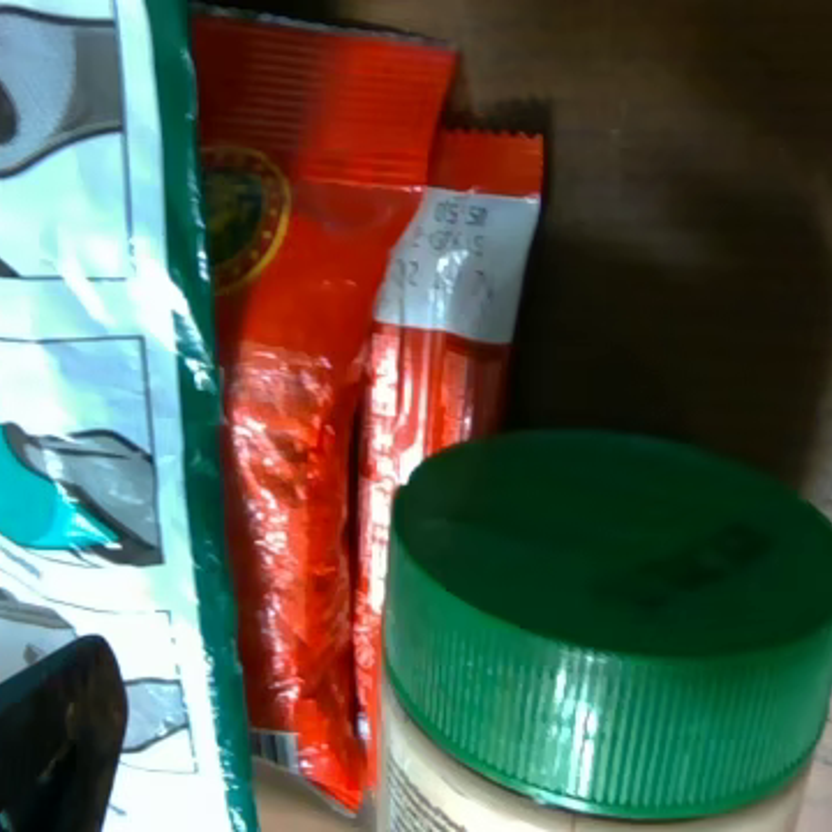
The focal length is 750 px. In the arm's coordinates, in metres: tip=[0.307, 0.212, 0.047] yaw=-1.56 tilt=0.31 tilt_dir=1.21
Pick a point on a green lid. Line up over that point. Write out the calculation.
Green lid: pixel (618, 611)
Where the gripper would land: (474, 688)
Error right in the picture ≈ 0.017 m
Error up in the picture ≈ 0.013 m
Picture right, in the arm's axes = (cos(yaw), sin(yaw)) = (cos(-1.56), sin(-1.56)) = (0.011, -1.000)
Picture up, in the arm's axes = (-sin(yaw), cos(yaw)) = (1.000, 0.011)
Move = error right · picture right + error up · picture up = 0.017 · (0.011, -1.000) + 0.013 · (1.000, 0.011) = (0.013, -0.017) m
Goal = tip + move = (0.307, 0.212) + (0.013, -0.017) = (0.320, 0.195) m
Length of the move = √(0.013² + (-0.017)²) = 0.021 m
Lined up already (within 0.02 m)? 0.021 ≥ 0.02, so no
